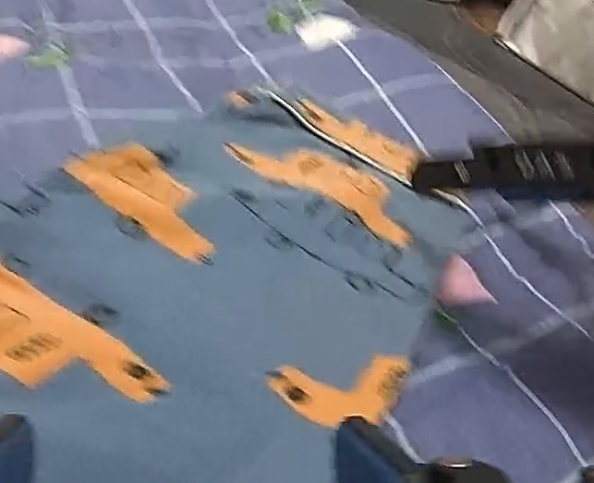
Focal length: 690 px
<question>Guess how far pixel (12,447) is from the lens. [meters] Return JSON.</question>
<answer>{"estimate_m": 0.113}</answer>
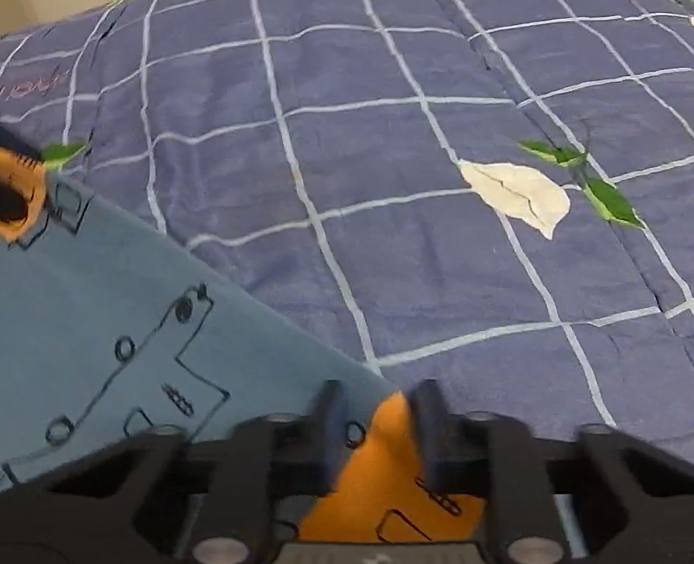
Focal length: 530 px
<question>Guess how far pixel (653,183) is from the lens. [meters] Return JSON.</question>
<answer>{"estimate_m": 0.207}</answer>
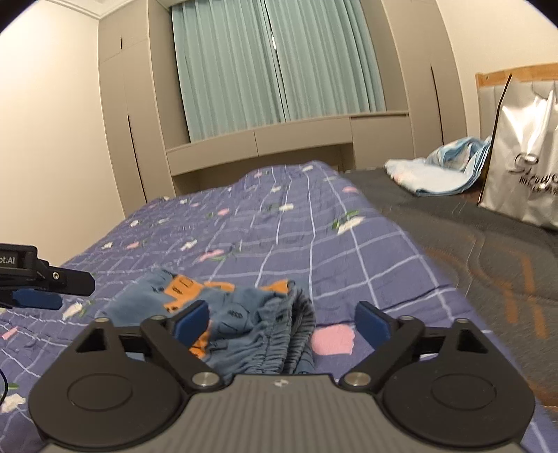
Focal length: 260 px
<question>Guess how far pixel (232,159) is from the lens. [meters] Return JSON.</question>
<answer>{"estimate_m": 1.752}</answer>
